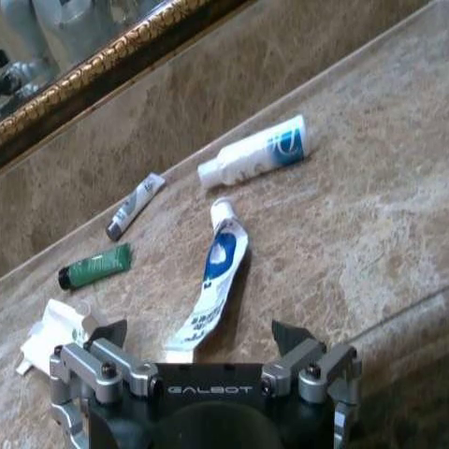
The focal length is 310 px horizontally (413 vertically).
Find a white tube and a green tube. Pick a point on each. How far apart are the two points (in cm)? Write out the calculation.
White tube: at (252, 155), depth ~ 37.7 cm
Green tube: at (95, 267), depth ~ 40.2 cm
Gap in the image plane ~ 22.7 cm
Depth gap = 40.2 - 37.7 = 2.5 cm
Straight-line distance = sqrt(gap in the image plane**2 + depth gap**2) = sqrt(22.7**2 + 2.5**2) = 22.8 cm
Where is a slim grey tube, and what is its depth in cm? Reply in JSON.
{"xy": [136, 206], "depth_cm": 47.2}
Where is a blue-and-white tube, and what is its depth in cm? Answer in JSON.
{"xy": [214, 278], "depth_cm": 30.3}
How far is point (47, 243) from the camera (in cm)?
55.6
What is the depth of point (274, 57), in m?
0.485
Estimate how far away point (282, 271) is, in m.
0.277
